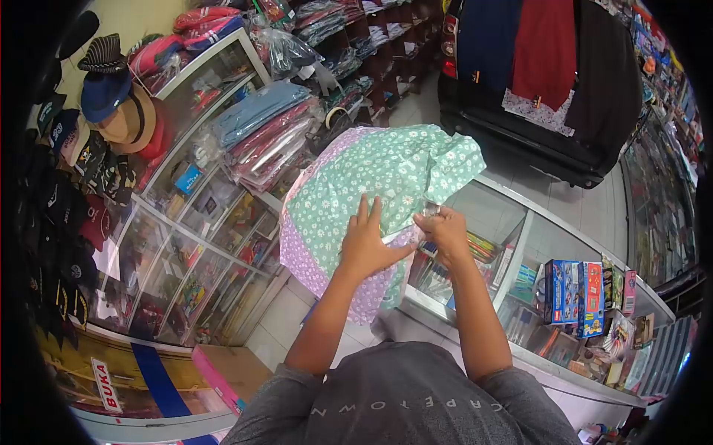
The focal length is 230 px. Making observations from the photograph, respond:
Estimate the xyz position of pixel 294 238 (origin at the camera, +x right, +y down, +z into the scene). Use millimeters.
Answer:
(-183, 52, 575)

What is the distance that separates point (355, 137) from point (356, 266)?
38.7 centimetres

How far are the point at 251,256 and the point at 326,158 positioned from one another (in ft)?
3.475

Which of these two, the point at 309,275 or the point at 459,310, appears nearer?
the point at 459,310

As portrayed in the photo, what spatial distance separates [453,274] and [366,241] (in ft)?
0.575

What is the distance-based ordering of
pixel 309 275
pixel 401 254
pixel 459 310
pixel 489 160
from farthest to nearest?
1. pixel 489 160
2. pixel 309 275
3. pixel 401 254
4. pixel 459 310

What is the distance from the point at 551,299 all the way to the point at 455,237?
0.283 meters

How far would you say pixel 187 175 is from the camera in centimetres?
76.6

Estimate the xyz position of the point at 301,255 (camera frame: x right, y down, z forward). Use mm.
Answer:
(-163, 93, 562)

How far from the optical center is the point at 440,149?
47.1 centimetres

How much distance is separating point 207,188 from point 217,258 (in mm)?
413

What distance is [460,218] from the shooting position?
41.8cm

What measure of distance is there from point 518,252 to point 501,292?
0.107m

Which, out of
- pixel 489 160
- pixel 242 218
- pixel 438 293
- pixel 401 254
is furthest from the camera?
pixel 489 160

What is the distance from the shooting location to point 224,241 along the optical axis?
1.166m

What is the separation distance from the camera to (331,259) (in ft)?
1.706

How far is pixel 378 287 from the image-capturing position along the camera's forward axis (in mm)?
459

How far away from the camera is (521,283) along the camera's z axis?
572mm

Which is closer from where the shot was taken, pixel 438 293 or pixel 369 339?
pixel 438 293

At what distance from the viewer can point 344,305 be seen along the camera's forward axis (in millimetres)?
388

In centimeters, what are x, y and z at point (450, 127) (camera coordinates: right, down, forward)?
(64.0, -68.2, 152.6)

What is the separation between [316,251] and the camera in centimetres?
53.4
